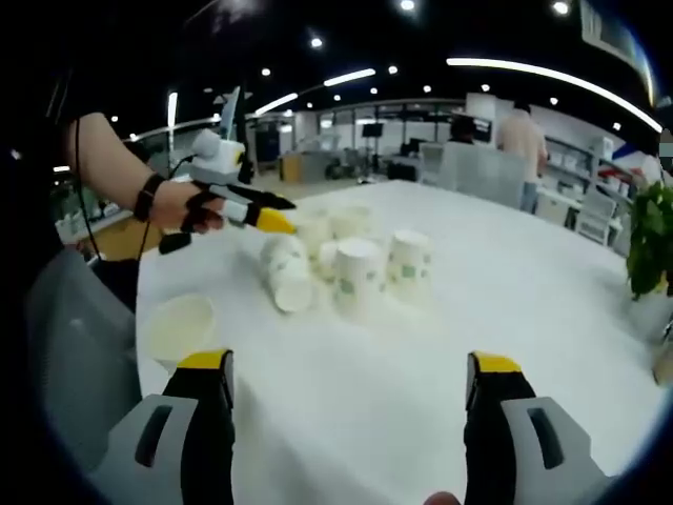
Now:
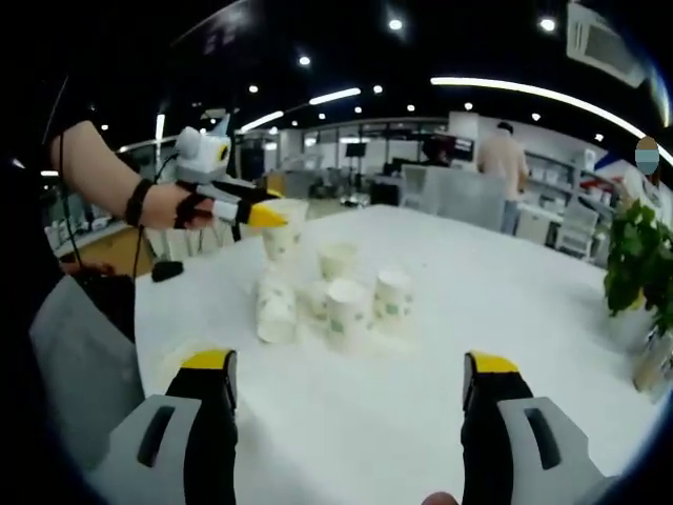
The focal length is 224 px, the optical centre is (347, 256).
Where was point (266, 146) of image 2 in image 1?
[281, 129]
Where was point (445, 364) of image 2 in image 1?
[466, 336]
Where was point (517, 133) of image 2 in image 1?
[536, 115]
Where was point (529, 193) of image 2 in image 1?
[547, 177]
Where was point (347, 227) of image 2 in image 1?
[363, 199]
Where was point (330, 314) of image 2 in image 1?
[340, 275]
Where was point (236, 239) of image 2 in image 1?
hidden
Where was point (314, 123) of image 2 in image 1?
[330, 105]
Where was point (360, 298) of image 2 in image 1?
[373, 256]
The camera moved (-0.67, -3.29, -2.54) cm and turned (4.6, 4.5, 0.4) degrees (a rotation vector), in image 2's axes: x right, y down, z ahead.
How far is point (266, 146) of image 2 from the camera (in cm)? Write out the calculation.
Match in image 1: (281, 129)
Lens distortion: too large to triangulate
Estimated depth ~ 497.9 cm
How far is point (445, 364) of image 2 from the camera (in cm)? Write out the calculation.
Match in image 1: (466, 336)
Lens distortion: too large to triangulate
Estimated depth ~ 25.2 cm
